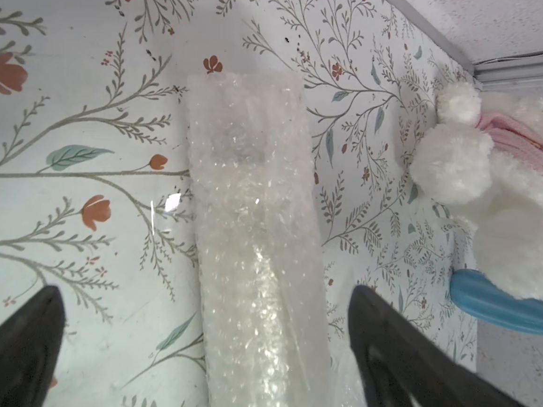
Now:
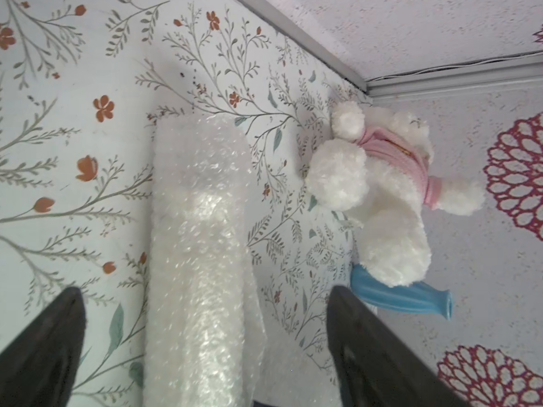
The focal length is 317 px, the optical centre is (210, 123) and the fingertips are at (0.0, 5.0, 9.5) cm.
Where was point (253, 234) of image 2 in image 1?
[351, 220]
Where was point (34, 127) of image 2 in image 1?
[151, 83]
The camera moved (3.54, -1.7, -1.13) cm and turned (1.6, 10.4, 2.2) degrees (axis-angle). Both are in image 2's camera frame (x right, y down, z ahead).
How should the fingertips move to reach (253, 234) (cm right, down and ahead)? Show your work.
Same point in image 1: (351, 220)
Lens distortion: small
Without the rotation = (351, 220) rotated by (-1.6, -10.4, -2.2) degrees = (291, 219)
Disparity in x = 291 - 253 = 38 px
Pixels from centre = 291 - 210 = 81 px
Depth = (focal length * move right - pixels from centre * move ahead) / disparity = (317 * 3.54 - 81 * (-1.13)) / 38 = (1122.18 - (-91.53)) / 38 = 1213.71 / 38 = 31.9 cm
Right of the camera: about 4.4 cm
Down from the camera: about 10.5 cm
From the fingertips = (right, down, depth) - fingertips = (4.4, 10.5, 31.9) - (0.0, 5.0, 9.5) = (4.4, 5.5, 22.4) cm
Would the fingertips close on that exact spot? no
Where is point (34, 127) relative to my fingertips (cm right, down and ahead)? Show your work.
Same point in image 1: (151, 83)
Lens distortion: small
Without the rotation = (151, 83) rotated by (-1.6, -10.4, -2.2) degrees = (88, 94)
Disparity in x = 88 - 34 = 54 px
Pixels from centre = 88 - 210 = -122 px
Depth = (focal length * move right - pixels from centre * move ahead) / disparity = (317 * 3.54 - (-122) * (-1.13)) / 54 = (1122.18 - 137.86) / 54 = 984.32 / 54 = 18.2 cm
Right of the camera = (x - centre x) * depth / focal length = (34 - 210) * 18.2 / 317 = -10.1 cm
Down from the camera = (y - centre y) * depth / focal length = (127 - 123) * 18.2 / 317 = 0.2 cm
From the fingertips = (right, down, depth) - fingertips = (-10.1, 0.2, 18.2) - (0.0, 5.0, 9.5) = (-10.1, -4.8, 8.7) cm
Would the fingertips close on that exact spot? no
